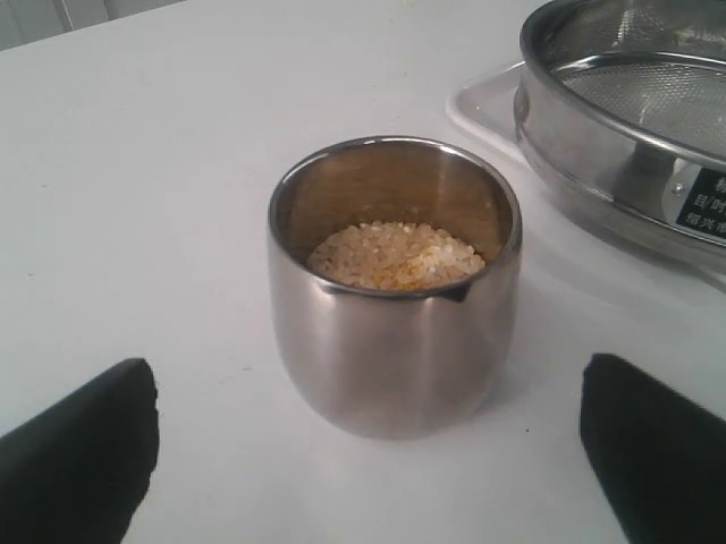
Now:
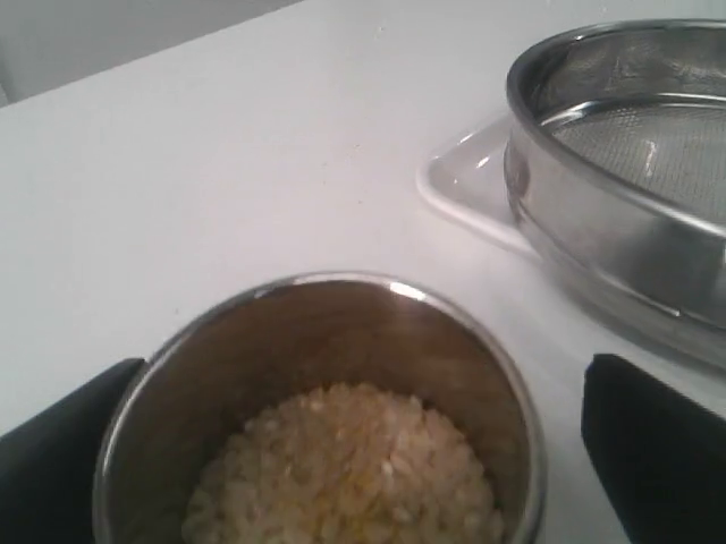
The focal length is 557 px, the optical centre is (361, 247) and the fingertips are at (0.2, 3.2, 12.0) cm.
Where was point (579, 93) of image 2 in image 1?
[587, 47]
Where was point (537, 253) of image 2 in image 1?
[528, 164]
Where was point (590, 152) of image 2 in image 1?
[591, 97]
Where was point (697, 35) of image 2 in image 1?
[701, 3]
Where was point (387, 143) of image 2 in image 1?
[427, 74]
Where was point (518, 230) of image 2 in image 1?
[517, 146]
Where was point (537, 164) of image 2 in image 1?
[536, 96]
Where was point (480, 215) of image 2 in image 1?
[491, 133]
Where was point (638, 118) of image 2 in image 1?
[641, 73]
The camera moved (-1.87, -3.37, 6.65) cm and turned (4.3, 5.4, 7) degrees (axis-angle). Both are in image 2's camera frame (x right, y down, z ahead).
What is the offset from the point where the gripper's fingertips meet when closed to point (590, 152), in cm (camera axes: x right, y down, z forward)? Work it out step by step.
Same point in image 1: (591, 97)
Lens distortion: small
With the camera's turn undone = (591, 97) rotated by (-4.3, -5.4, -7) degrees = (512, 123)
Disparity in x = 512 - 590 = -78 px
Pixels from centre = 512 - 361 = 151 px
Depth = (focal length * move right - pixels from centre * move ahead) / disparity = (557 * (-1.87) - 151 * 6.65) / (-78) = (-1041.59 - 1004.15) / (-78) = -2045.74 / (-78) = 26.2 cm
Right of the camera = (x - centre x) * depth / focal length = (590 - 361) * 26.2 / 557 = 10.8 cm
Down from the camera = (y - centre y) * depth / focal length = (152 - 247) * 26.2 / 557 = -4.5 cm
Offset = (right, down, depth) - fingertips = (10.8, -4.5, 26.2) - (0.2, 3.2, 12.0) = (10.6, -7.7, 14.2) cm
Is that point where the fingertips would close? no
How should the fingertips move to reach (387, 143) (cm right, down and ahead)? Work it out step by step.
Same point in image 1: (427, 74)
Lens distortion: small
With the camera's turn undone = (427, 74) rotated by (-4.3, -5.4, -7) degrees = (355, 116)
Disparity in x = 355 - 387 = -32 px
Pixels from centre = 355 - 361 = -6 px
Depth = (focal length * move right - pixels from centre * move ahead) / disparity = (557 * (-1.87) - (-6) * 6.65) / (-32) = (-1041.59 - (-39.9)) / (-32) = -1001.69 / (-32) = 31.3 cm
Right of the camera = (x - centre x) * depth / focal length = (387 - 361) * 31.3 / 557 = 1.5 cm
Down from the camera = (y - centre y) * depth / focal length = (143 - 247) * 31.3 / 557 = -5.8 cm
Offset = (right, down, depth) - fingertips = (1.5, -5.8, 31.3) - (0.2, 3.2, 12.0) = (1.3, -9.0, 19.3) cm
Is that point where the fingertips would close? no
